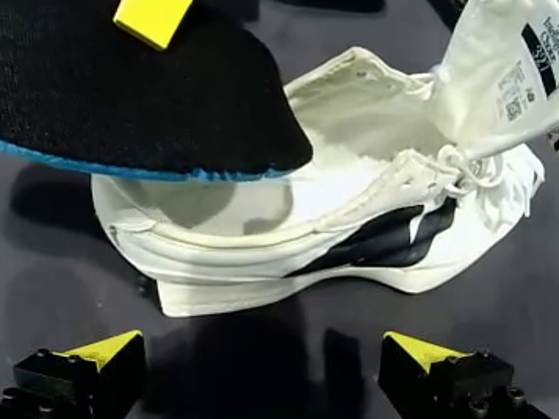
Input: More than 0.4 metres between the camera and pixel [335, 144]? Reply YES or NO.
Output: NO
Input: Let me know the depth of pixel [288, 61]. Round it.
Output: Around 0.28 metres.
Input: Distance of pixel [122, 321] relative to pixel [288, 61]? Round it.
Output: About 0.25 metres.
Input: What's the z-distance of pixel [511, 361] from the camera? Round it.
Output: Looks like 0.19 metres.
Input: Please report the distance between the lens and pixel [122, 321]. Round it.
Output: 0.18 metres, roughly.
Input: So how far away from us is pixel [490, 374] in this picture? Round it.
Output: The camera is 0.06 metres from pixel [490, 374].
